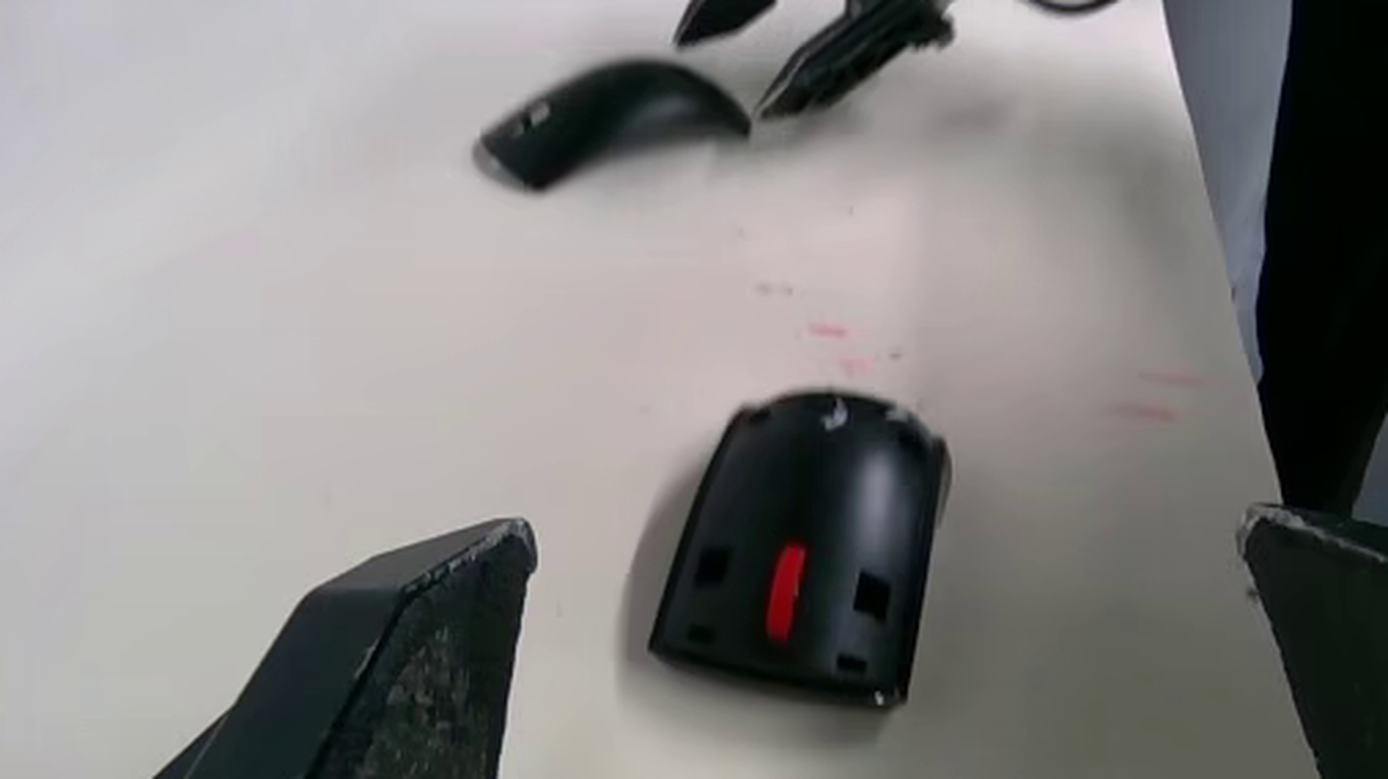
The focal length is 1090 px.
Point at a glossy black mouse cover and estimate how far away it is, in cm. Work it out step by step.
Position in the image: (796, 585)
Edge pixels: (693, 515), (927, 563)
Size in pixels = sqrt((927 - 693)^2 + (563 - 515)^2) = 239 px
Actual size ≈ 5.4 cm
Depth = focal length * actual size / size in pixels = 1090 * 5.4 / 239 = 24.6 cm
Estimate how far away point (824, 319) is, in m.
0.358
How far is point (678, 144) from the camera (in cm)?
45.1
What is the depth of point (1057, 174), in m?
0.433
